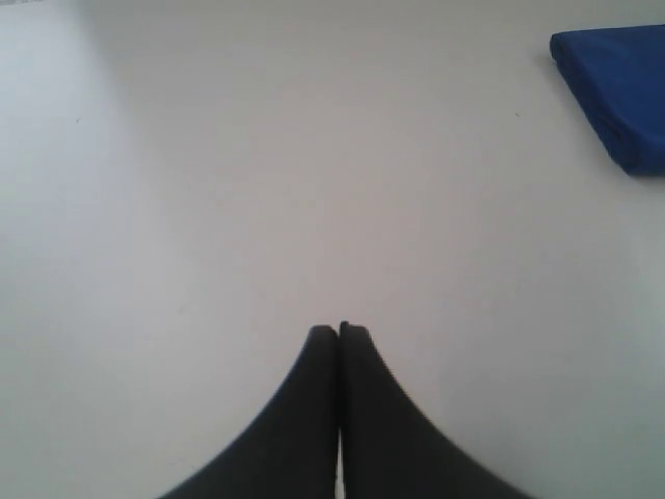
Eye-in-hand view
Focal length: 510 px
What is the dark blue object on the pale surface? It looks like a folded piece of cloth, such as a towel.
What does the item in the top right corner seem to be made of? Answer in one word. Fabric
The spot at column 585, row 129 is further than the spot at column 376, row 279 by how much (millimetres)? 85mm
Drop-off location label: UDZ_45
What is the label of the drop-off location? UDZ_45
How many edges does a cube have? 12 edges
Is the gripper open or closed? The gripper is closed.
